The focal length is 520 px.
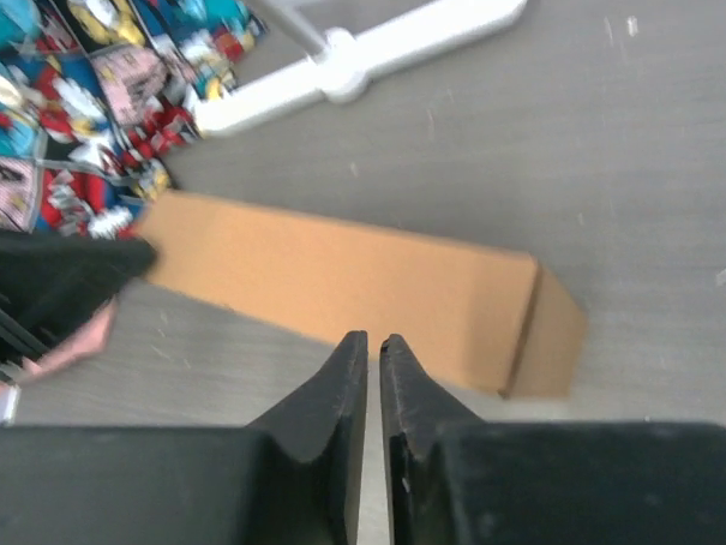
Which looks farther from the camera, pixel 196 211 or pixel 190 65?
pixel 190 65

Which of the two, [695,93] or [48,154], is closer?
[695,93]

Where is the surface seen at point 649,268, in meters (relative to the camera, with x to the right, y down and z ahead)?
(0.204, -0.003, 0.359)

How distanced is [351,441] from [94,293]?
10.46 inches

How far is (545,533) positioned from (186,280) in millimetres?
300

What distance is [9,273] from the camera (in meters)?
0.273

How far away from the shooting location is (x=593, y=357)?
36.4cm

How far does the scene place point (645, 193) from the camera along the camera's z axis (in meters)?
0.372

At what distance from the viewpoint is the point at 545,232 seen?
40.1cm

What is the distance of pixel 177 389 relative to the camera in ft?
1.805

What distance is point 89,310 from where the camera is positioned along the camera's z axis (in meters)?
0.301

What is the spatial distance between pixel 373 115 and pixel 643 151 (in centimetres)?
24.4

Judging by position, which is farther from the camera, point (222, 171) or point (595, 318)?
point (222, 171)

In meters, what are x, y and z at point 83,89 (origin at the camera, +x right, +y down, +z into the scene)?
(-0.335, -0.220, 0.633)

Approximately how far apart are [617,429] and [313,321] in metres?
0.229

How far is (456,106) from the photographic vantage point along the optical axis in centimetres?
46.4

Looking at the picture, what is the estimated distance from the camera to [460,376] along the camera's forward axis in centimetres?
21.7

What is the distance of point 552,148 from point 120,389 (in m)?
0.518

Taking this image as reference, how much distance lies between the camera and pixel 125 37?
2.032ft

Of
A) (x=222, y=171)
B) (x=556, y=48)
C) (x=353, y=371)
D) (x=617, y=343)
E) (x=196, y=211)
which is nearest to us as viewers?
(x=353, y=371)

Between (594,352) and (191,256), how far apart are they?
28.1 centimetres

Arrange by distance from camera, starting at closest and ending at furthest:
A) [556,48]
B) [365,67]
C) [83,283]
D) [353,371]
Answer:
[353,371] → [83,283] → [556,48] → [365,67]

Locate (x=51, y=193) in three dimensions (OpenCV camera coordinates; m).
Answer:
(-0.365, -0.092, 0.618)
